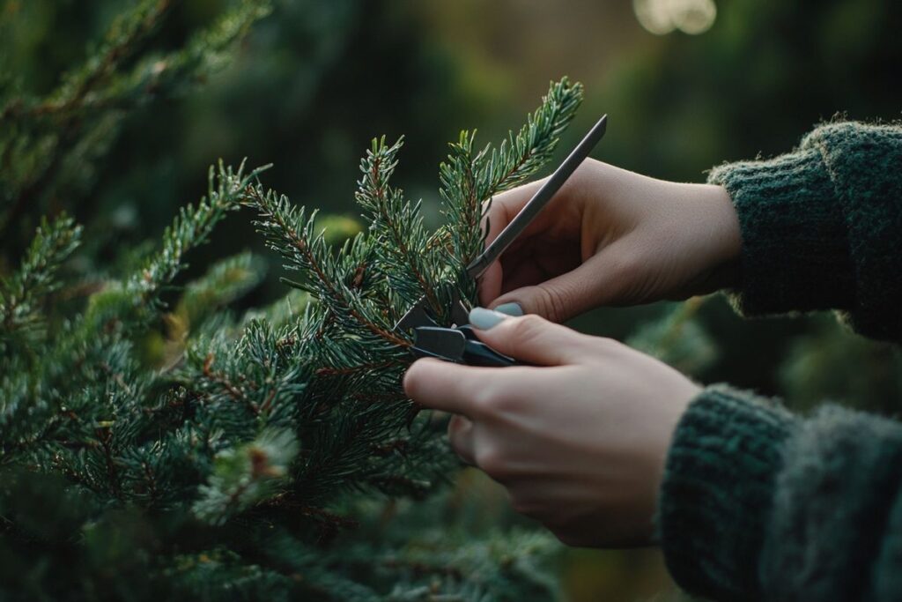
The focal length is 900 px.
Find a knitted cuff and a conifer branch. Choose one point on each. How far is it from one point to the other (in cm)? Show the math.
Knitted cuff: at (789, 235), depth ≈ 49.9 cm
Conifer branch: at (312, 258), depth ≈ 38.4 cm
Offset in the image plane ≈ 24.8 cm
Depth offset = 49.9 − 38.4 = 11.5 cm
Distance = √(offset in the image plane² + depth offset²) = √(24.8² + 11.5²) = 27.3 cm
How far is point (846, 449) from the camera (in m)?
0.324
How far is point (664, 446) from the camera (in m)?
0.346
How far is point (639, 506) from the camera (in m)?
0.353
